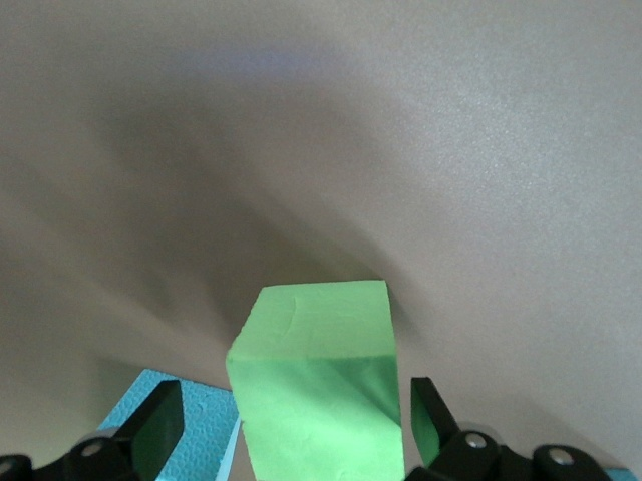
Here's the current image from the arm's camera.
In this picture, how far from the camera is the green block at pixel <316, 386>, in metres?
0.125 metres
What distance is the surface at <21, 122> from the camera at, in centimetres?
17.0 centimetres
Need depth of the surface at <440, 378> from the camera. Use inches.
7.6 inches
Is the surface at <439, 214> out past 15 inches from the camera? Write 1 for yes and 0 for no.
0
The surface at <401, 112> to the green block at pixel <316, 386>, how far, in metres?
0.108 metres
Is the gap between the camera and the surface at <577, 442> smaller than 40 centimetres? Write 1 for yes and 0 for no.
1
